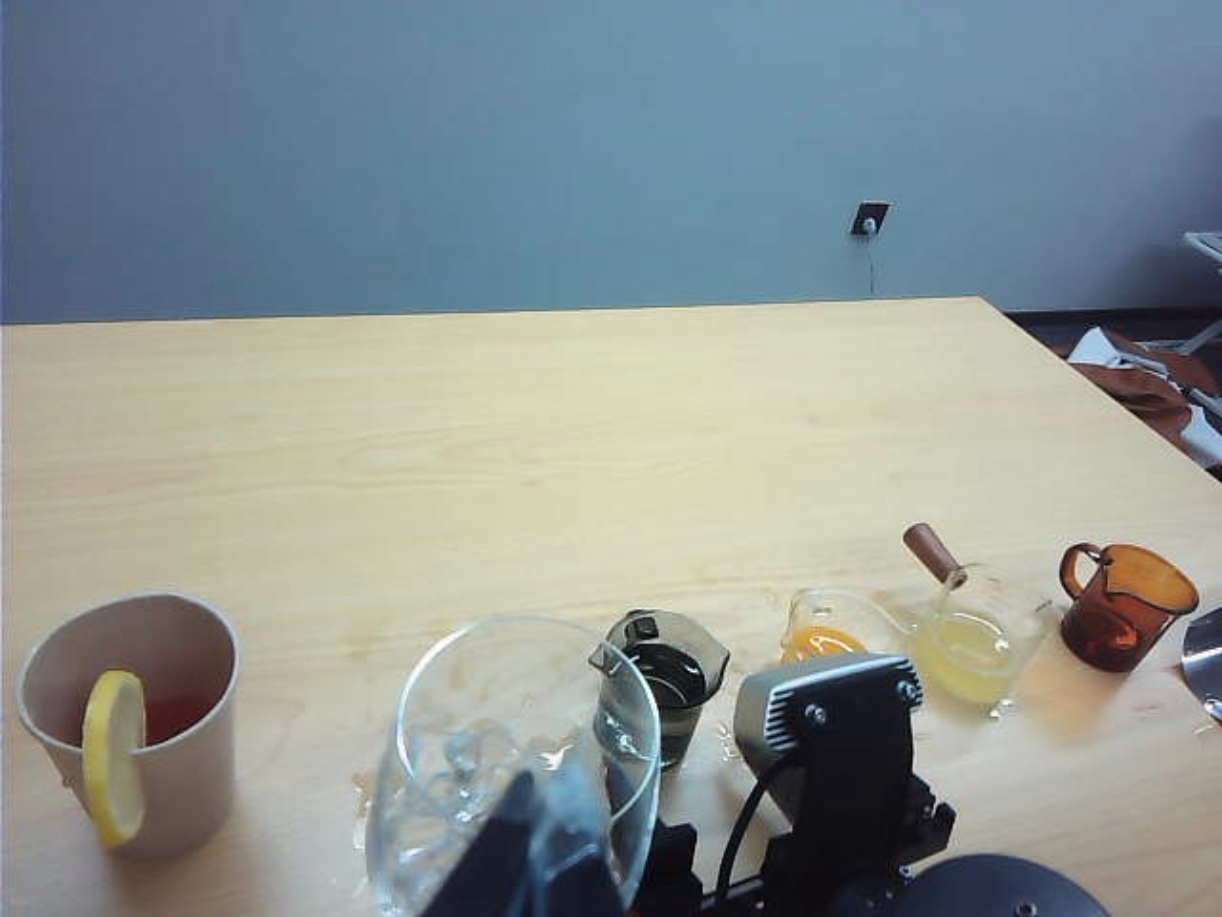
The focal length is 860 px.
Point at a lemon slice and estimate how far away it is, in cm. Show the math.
Pixel: (117, 698)
Opposite edges: (113, 671), (113, 847)
Apparent size = 847 - 671 = 176 px
Real size ≈ 5.6 cm
Distance from the camera = focal length · real size / apparent size = 860 · 5.6 / 176 = 27.4 cm
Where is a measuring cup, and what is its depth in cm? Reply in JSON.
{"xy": [986, 621], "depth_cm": 53.5}
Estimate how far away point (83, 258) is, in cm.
156.8
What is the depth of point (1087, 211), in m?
2.58
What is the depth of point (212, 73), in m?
1.46
